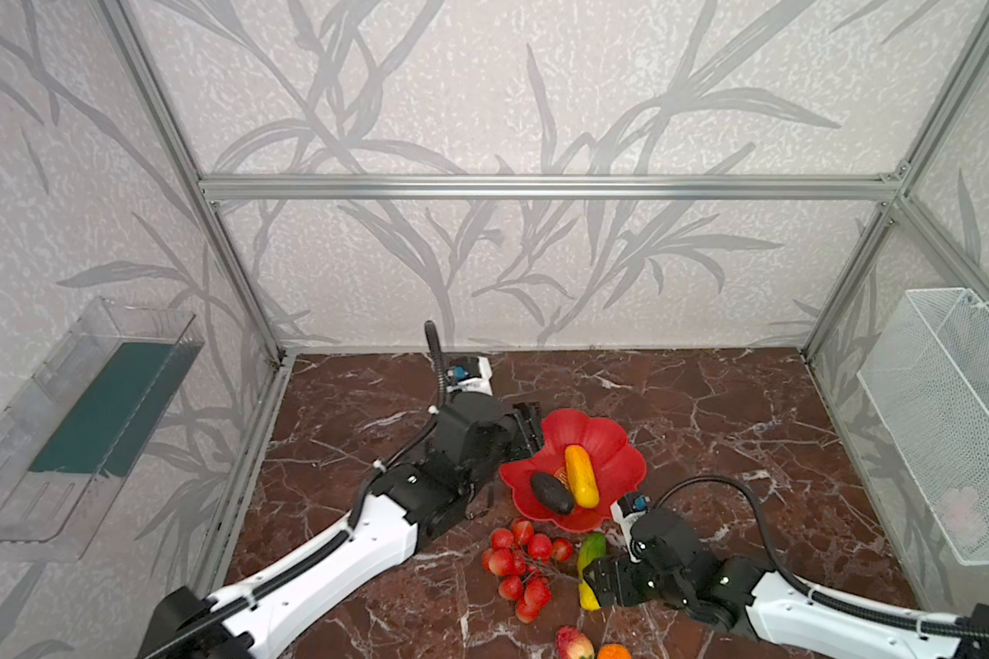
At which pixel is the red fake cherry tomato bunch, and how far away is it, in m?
(518, 556), 0.877 m
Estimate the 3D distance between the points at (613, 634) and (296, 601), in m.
0.551
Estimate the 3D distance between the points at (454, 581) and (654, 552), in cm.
37.6
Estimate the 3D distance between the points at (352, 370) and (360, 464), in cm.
25.2
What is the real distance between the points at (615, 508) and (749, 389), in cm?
54.1
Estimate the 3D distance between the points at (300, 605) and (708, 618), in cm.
42.9
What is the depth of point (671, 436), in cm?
109.8
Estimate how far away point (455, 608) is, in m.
0.883
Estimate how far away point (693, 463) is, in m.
1.059
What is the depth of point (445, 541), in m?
0.955
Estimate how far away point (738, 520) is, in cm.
98.3
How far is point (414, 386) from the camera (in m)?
1.181
